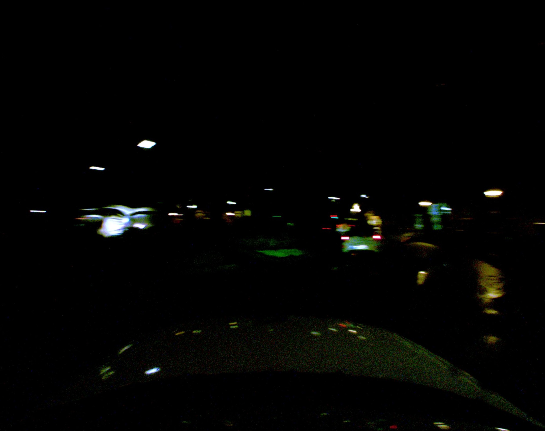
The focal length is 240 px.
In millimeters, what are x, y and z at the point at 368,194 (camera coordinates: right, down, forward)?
(15120, -3163, 39305)

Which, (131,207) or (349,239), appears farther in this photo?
(131,207)

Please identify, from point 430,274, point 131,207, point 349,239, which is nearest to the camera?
point 430,274

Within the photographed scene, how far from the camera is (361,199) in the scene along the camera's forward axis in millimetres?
40220

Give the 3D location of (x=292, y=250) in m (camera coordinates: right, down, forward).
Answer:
(0.84, 1.53, 10.79)

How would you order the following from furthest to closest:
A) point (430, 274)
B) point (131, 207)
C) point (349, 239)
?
point (131, 207) > point (349, 239) > point (430, 274)

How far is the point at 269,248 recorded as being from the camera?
12328 millimetres

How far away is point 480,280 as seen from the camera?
22.3ft

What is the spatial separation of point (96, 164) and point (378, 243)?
38.7 ft

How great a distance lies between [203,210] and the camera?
60.4 m

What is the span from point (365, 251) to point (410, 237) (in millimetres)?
16401

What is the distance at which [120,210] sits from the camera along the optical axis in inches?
810

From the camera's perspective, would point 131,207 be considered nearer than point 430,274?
No

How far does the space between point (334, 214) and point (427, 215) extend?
13.8 m

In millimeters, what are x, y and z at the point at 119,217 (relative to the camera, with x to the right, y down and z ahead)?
(-13115, 137, 20379)

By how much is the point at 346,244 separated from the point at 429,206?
75.6 ft

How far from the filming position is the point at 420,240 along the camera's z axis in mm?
21773

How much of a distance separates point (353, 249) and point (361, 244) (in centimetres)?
40

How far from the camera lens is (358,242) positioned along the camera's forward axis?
11.0 metres

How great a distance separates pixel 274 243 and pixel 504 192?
17.9m

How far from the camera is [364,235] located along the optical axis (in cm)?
1089

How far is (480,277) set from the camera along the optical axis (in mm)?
7150
